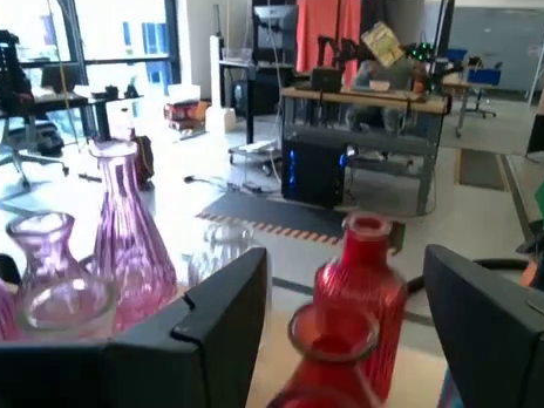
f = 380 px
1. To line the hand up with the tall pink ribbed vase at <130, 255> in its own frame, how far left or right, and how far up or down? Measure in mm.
159 millimetres left, then 97 millimetres down
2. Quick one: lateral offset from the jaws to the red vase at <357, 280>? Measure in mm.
16 millimetres right
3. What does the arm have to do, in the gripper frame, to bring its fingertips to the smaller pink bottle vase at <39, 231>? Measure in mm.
181 millimetres left, then 47 millimetres down, then 117 millimetres forward
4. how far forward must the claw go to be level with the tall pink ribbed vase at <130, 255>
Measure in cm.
17.6 centimetres
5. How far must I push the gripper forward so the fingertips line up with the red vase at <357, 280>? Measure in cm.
9.8 centimetres
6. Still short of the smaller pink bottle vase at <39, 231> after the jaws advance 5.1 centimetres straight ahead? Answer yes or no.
yes
